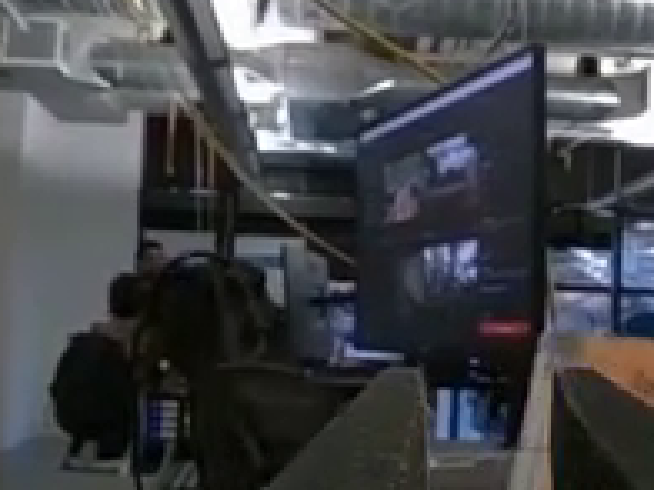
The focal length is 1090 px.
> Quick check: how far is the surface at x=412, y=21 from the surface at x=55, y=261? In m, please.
2.39 metres
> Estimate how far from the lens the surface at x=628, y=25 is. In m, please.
4.67 metres
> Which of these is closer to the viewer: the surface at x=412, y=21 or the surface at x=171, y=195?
the surface at x=412, y=21
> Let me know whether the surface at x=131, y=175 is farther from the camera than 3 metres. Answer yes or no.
yes
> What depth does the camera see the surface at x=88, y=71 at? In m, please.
5.55 metres
